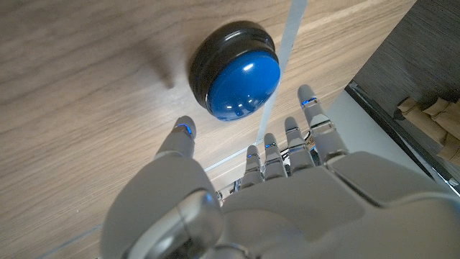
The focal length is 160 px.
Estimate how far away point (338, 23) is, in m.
0.183
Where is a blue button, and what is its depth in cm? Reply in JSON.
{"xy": [236, 69], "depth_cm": 12.3}
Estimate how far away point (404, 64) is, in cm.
117.7
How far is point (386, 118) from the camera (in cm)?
150.0
